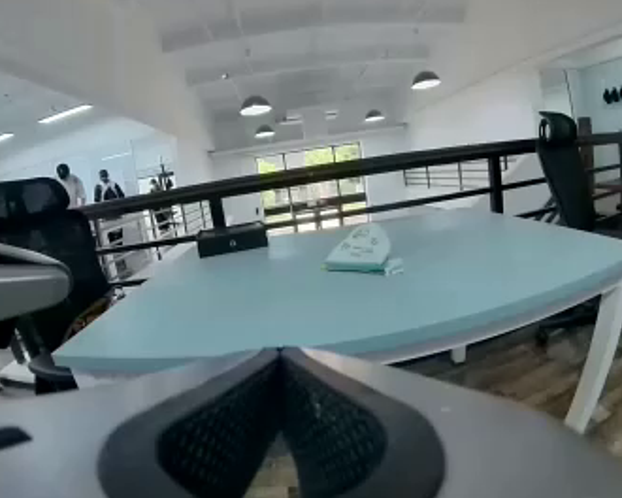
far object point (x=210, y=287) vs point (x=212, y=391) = point (x=210, y=287)
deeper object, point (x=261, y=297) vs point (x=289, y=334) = point (x=261, y=297)
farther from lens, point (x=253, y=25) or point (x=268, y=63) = point (x=268, y=63)
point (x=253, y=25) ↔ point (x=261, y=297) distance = 494.2 centimeters
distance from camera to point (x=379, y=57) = 501.6 centimeters
